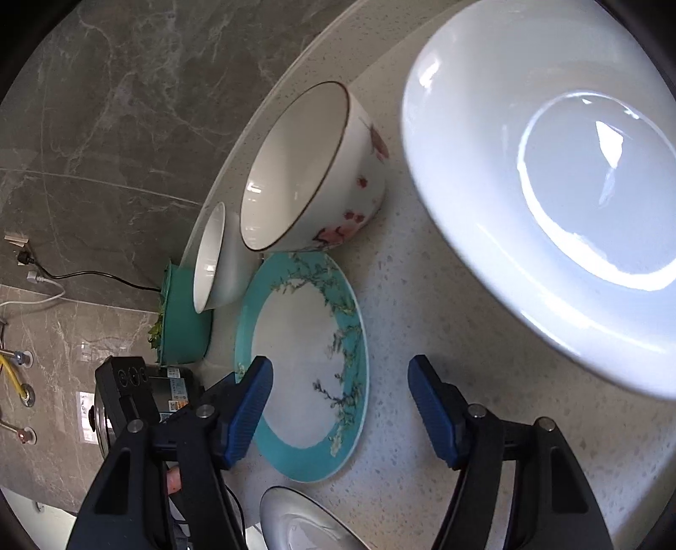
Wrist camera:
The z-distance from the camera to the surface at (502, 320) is 102 millimetres.
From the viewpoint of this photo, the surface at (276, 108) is 246 millimetres away.
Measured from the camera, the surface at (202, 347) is 405 millimetres away.
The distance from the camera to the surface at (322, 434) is 167 millimetres.
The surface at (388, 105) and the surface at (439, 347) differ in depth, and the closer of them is the surface at (439, 347).
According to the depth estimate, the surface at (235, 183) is 325 millimetres from the camera.
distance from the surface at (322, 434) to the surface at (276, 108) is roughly 335 millimetres
